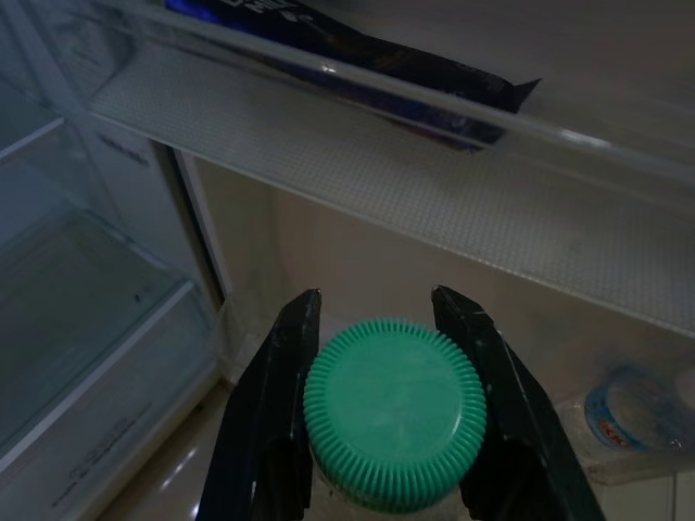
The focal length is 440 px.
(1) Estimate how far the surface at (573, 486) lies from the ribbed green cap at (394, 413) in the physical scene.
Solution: around 2.6cm
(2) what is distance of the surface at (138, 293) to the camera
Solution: around 60.7cm
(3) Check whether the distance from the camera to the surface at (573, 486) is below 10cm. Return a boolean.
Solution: true
